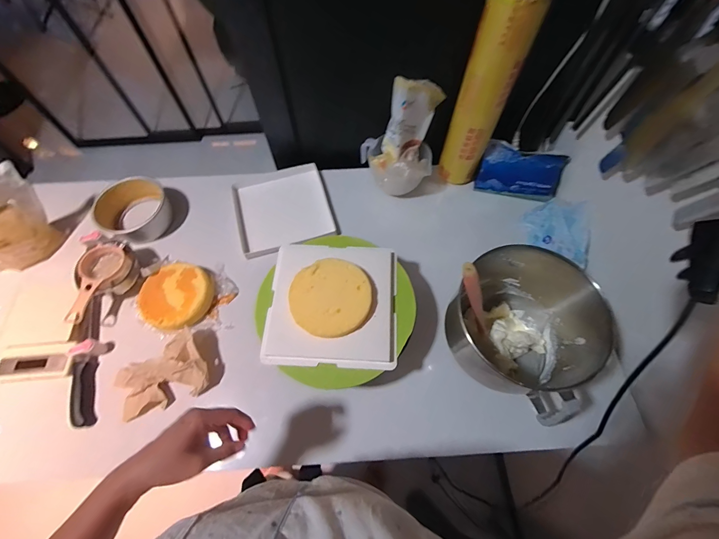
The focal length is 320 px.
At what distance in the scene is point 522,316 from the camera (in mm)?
657

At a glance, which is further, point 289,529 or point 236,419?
point 236,419

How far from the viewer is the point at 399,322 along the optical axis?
0.57m

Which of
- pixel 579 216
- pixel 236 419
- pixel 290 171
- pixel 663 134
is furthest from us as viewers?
pixel 290 171

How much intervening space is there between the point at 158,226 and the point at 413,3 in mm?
788

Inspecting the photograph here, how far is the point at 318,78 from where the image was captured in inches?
29.09

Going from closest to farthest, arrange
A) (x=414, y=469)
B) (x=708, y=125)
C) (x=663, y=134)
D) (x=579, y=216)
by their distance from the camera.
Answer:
1. (x=708, y=125)
2. (x=663, y=134)
3. (x=579, y=216)
4. (x=414, y=469)

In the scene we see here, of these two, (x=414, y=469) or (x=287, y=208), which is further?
(x=414, y=469)

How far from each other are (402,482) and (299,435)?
88.5cm

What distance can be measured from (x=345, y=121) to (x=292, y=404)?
0.71 m

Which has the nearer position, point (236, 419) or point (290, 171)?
point (236, 419)

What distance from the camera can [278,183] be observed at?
0.85 metres

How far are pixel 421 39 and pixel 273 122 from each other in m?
0.42

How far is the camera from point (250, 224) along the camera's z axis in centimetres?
85.4

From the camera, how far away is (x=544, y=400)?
556 mm

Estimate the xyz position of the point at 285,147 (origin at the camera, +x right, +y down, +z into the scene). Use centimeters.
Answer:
(-19.4, -32.0, 82.8)

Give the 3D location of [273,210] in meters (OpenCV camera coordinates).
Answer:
(-0.233, -0.160, 0.862)

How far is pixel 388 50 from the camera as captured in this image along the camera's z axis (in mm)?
772

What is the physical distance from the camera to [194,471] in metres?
0.36

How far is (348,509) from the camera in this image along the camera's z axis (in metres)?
0.26

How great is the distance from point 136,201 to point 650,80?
1.11 metres

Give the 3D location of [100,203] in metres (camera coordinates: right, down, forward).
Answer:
(-0.623, -0.158, 0.762)

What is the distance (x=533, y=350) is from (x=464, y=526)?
2.911ft
